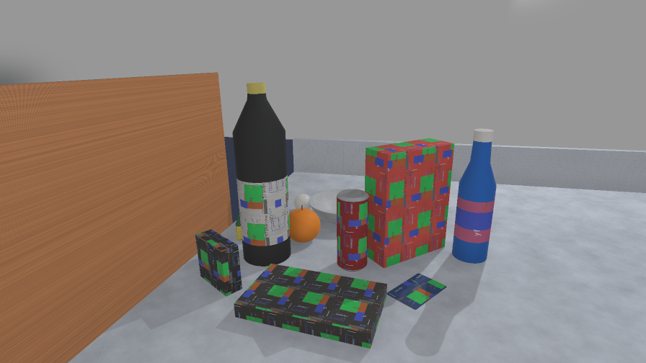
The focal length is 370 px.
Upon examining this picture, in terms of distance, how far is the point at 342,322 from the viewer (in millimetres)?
477

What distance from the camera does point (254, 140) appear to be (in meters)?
0.59

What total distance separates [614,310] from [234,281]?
553mm

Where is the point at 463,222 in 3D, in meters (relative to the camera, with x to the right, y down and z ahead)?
(0.244, 0.070, 0.644)

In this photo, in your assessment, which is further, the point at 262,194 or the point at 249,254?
the point at 249,254

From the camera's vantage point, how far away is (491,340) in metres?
0.48

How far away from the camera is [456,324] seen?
19.91 inches

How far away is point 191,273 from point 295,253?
7.31 inches

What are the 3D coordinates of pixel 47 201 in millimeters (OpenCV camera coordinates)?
(-498, 36, 674)

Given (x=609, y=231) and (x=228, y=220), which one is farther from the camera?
(x=228, y=220)

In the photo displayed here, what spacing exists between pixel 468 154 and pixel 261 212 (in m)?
0.72

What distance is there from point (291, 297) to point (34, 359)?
51.7cm

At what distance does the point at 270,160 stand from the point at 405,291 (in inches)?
11.71

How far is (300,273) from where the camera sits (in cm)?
58.9

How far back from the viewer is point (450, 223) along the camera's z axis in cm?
81.7

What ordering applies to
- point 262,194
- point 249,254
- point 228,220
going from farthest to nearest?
point 228,220 > point 249,254 > point 262,194

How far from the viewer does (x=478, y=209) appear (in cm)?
62.6

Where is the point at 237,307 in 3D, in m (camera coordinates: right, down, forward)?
(-0.119, 0.175, 0.519)

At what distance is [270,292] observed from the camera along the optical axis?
54.1 cm

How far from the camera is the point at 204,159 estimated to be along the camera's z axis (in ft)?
3.79

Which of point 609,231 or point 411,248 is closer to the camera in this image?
point 411,248

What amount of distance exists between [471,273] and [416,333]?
192mm

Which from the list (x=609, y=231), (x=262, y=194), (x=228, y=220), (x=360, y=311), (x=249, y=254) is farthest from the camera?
(x=228, y=220)
